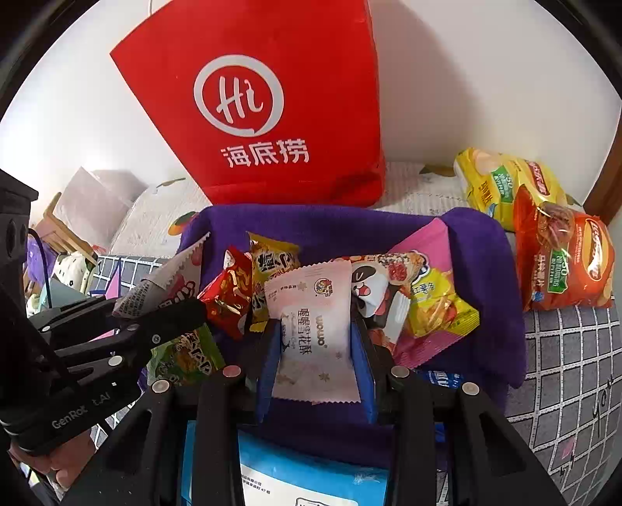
how far past pixel (373,75) is pixel (189,375), depth-wise 3.1 cm.
how far past pixel (238,77) is pixel (332,145), depth-wise 5.7 cm.
how far past the pale pink packet near (311,331) is the pink bag near (423,245), depth-wise 6.9 cm.
Pixel (511,192) and pixel (140,239): which is further from the camera? Pixel (140,239).
Depth reading at pixel (296,162)? 22.3 cm.
